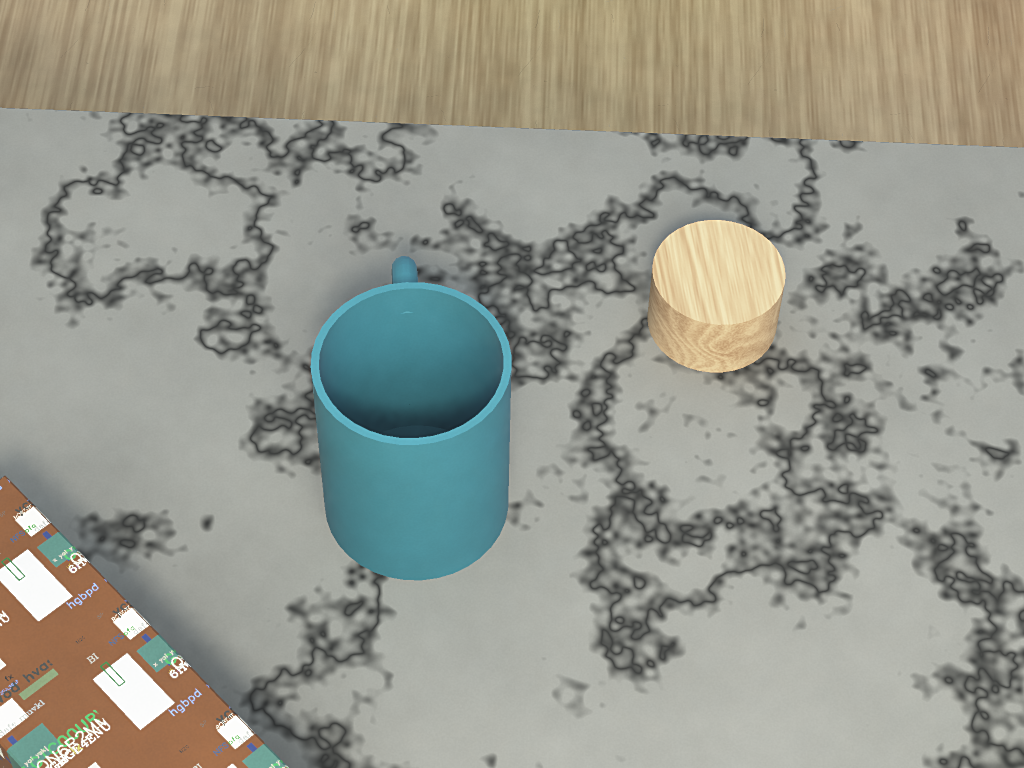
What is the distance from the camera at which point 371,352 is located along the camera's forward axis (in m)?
0.887

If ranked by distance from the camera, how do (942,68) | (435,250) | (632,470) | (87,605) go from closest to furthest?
(87,605) → (632,470) → (435,250) → (942,68)

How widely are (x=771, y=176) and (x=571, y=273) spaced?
0.350ft

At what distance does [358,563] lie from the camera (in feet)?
2.963

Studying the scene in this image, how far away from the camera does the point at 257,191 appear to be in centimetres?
101.3

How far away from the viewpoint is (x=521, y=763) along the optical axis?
33.62 inches

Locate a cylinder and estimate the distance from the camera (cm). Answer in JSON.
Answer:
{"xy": [715, 295], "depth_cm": 94.1}

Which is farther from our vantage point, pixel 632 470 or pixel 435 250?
pixel 435 250

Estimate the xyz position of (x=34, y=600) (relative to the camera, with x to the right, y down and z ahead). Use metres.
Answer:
(-0.165, 0.075, 0.784)

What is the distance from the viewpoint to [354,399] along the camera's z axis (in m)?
0.903

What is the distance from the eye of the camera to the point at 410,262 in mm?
888

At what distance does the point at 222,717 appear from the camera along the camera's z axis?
0.760 meters

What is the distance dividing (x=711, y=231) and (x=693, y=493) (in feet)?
0.378

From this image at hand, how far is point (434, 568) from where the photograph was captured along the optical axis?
89.3cm

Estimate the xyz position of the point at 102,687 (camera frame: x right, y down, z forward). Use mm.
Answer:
(-138, 102, 765)

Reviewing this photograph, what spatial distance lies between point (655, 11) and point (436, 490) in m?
1.284

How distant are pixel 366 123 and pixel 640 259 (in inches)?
5.71

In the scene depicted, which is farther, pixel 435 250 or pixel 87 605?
pixel 435 250
